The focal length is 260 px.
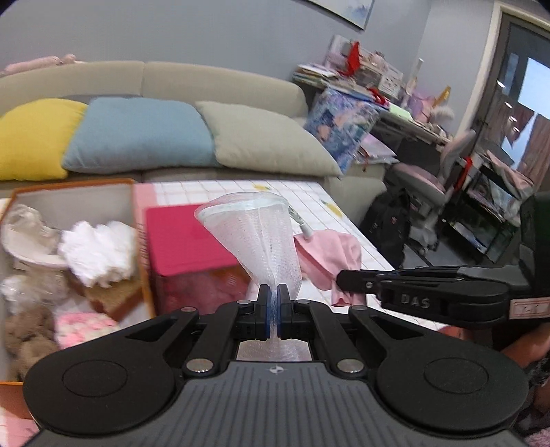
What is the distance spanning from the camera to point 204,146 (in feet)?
2.088

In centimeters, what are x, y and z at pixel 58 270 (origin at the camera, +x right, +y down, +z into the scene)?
(-26.0, 4.7, 22.2)

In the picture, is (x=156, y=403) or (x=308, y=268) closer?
(x=156, y=403)

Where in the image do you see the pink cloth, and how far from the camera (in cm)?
(330, 258), 23.2 cm

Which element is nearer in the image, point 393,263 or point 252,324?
point 252,324

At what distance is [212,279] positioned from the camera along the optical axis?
26.4 centimetres

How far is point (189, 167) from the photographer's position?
0.657 metres

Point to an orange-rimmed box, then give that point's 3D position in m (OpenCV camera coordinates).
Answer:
(69,193), at (-0.304, -0.055, 0.283)

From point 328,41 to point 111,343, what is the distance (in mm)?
1938

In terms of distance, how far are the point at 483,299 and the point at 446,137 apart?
216.9cm

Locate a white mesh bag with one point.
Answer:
(261, 234)

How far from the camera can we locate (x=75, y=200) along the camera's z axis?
0.294 m

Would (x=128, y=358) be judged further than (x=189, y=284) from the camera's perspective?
No

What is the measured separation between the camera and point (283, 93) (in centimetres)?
134.9

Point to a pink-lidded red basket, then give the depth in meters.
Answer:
[186,237], 0.265 meters

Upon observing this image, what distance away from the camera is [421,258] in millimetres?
1432

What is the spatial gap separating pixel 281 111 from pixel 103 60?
106.8 centimetres

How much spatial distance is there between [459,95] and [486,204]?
952 millimetres

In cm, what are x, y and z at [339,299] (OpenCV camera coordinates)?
(5.5, 6.1, 21.7)

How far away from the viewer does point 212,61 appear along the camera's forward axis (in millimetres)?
1189

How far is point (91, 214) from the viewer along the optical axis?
0.322 metres
